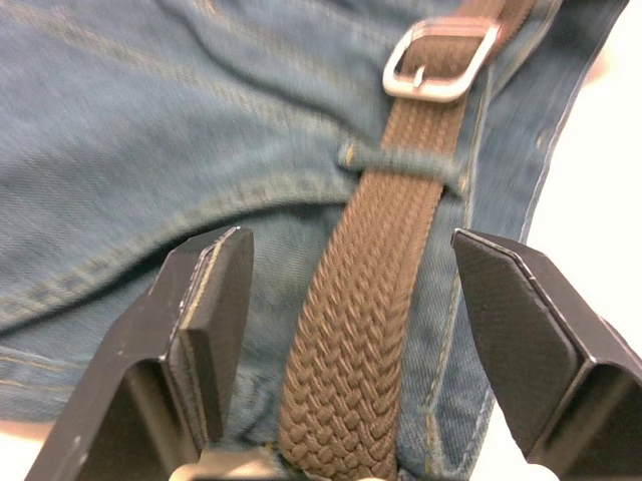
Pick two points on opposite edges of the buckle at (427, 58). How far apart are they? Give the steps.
Actual size ≈ 3.8 cm
Endpoints: (390, 57), (484, 61)
Size in pixels = √((484 - 390)² + (61 - 57)²) = 94 px
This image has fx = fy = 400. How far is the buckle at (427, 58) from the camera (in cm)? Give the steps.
Distance from the camera = focal length · actual size / size in pixels = 400 · 3.8 / 94 = 16.2 cm
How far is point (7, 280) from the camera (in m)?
0.11
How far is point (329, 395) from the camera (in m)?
0.09
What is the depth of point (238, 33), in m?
0.17
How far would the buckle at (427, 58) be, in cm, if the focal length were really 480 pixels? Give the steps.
Distance from the camera = focal length · actual size / size in pixels = 480 · 3.8 / 94 = 19.4 cm
